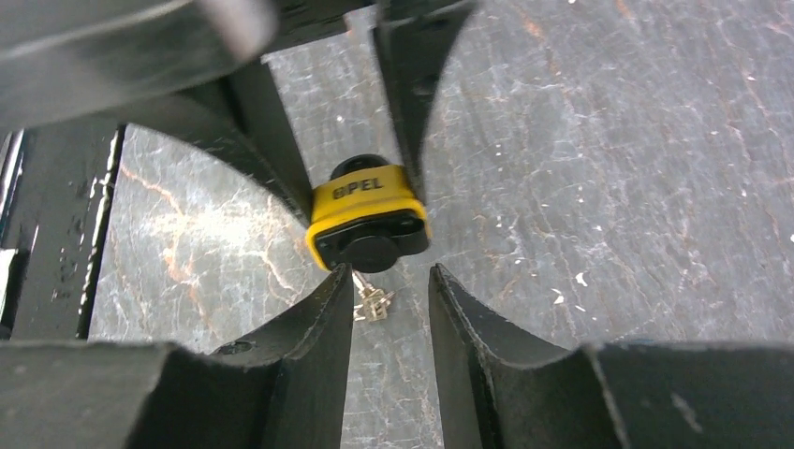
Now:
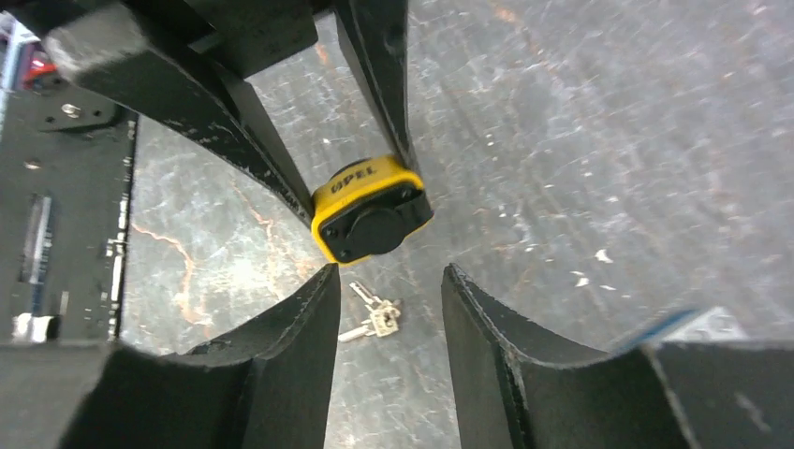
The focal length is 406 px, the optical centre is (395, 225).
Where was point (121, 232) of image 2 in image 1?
[108, 173]
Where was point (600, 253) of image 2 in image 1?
[579, 275]
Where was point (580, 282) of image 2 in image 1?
[557, 300]
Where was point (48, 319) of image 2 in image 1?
[13, 253]
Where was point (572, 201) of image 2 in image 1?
[562, 223]
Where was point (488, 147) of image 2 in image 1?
[495, 157]
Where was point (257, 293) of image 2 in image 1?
[250, 261]
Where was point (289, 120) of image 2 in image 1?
[305, 89]
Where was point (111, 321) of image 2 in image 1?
[89, 266]
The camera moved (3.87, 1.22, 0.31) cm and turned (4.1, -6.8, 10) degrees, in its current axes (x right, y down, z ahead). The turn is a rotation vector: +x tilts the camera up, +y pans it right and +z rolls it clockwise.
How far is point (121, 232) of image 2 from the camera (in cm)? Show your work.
In image 1: (108, 173)
Lens distortion: small
Corrected for the turn = (108, 173) rotated by (-4.1, 6.8, -10) degrees = (174, 248)
Parallax in x = 174 − 121 = 53 px
Pixels from centre = 174 − 395 = -221 px
Depth = (focal length × move right − pixels from centre × move ahead) / parallax = (406 × 3.87 − (-221) × 0.31) / 53 = (1571.22 − (-68.51)) / 53 = 1639.73 / 53 = 30.9 cm
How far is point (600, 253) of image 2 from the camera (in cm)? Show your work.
In image 1: (579, 275)
Lens distortion: small
Corrected for the turn = (579, 275) rotated by (-4.1, 6.8, -10) degrees = (652, 269)
Parallax in x = 652 − 600 = 52 px
Pixels from centre = 652 − 395 = 257 px
Depth = (focal length × move right − pixels from centre × move ahead) / parallax = (406 × 3.87 − 257 × 0.31) / 52 = (1571.22 − 79.67) / 52 = 1491.55 / 52 = 28.7 cm
